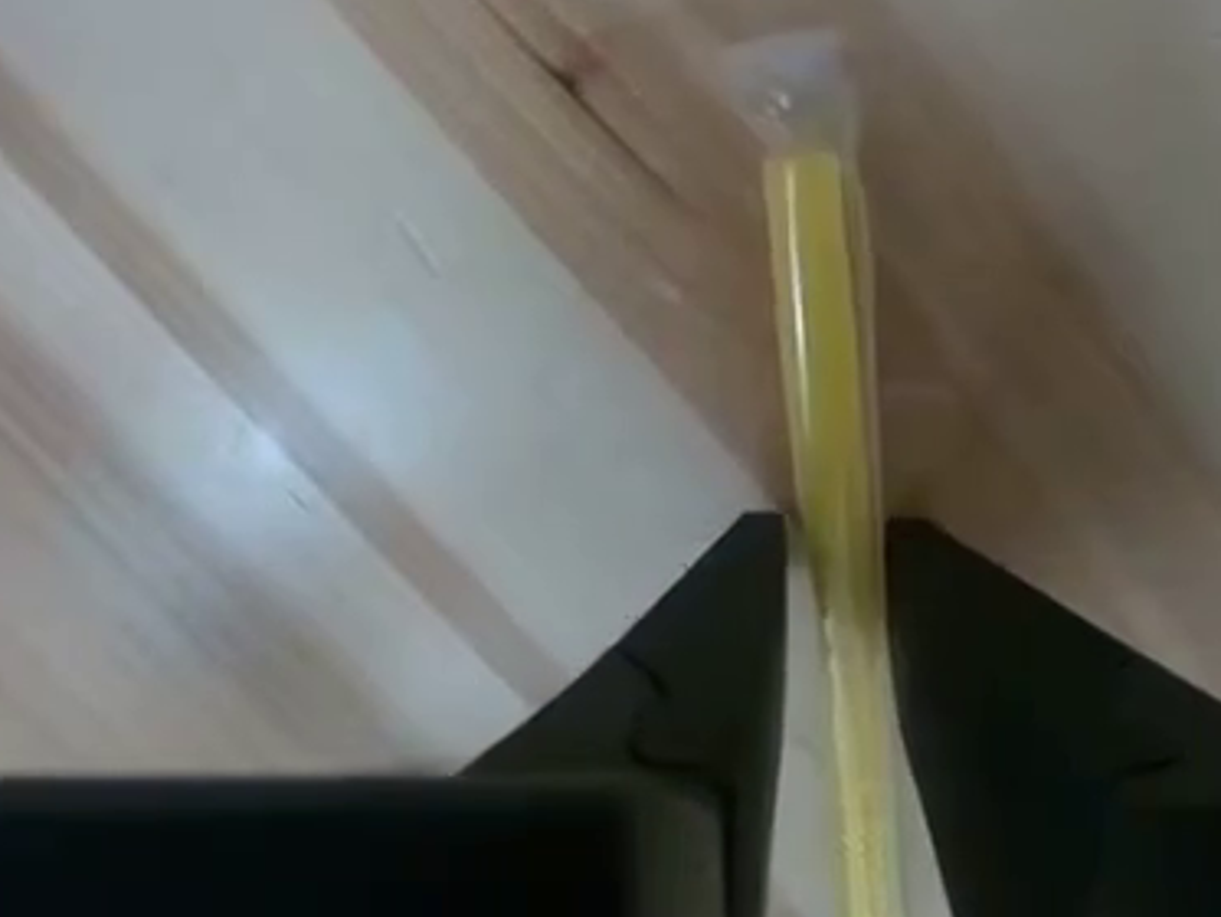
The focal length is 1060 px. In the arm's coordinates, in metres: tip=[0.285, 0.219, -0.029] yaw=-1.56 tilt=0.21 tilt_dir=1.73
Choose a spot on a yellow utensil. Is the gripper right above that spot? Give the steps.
Yellow utensil: pixel (820, 342)
Where the gripper would land: (843, 557)
Error right in the picture ≈ -0.001 m
Error up in the picture ≈ 0.028 m
Picture right, in the arm's axes = (cos(yaw), sin(yaw)) = (cos(-1.56), sin(-1.56)) = (0.011, -1.000)
Picture up, in the arm's axes = (-sin(yaw), cos(yaw)) = (1.000, 0.011)
Move = error right · picture right + error up · picture up = -0.001 · (0.011, -1.000) + 0.028 · (1.000, 0.011) = (0.028, 0.001) m
New position = tip + move = (0.285, 0.219) + (0.028, 0.001) = (0.313, 0.220) m
Distance to move = √(0.028² + 0.001²) = 0.028 m
Lined up (within 0.02 m)? 0.028 ≥ 0.02, so no
